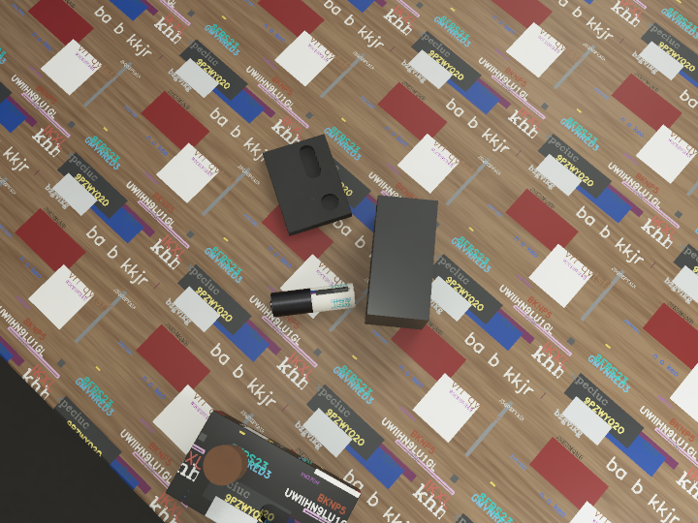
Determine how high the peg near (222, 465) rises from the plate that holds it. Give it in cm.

~3.5 cm

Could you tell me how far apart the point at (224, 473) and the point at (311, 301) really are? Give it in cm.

~15.8 cm

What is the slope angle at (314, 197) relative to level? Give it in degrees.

~0°

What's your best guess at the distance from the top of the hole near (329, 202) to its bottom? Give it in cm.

~0.6 cm

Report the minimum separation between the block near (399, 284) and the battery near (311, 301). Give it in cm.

~0.9 cm

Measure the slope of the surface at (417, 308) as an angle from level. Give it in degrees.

~0°

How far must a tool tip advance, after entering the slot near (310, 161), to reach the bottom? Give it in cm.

~0.7 cm

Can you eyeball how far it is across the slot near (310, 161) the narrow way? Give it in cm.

~1.4 cm

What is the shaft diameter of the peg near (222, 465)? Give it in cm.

~2.8 cm

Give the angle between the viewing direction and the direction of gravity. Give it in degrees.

~13°

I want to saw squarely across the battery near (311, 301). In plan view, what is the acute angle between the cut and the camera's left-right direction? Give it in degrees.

~81°

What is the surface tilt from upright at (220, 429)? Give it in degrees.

~90°

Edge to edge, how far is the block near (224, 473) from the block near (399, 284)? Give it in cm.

~12.2 cm

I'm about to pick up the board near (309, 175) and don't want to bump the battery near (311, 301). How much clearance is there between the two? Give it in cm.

~5.0 cm

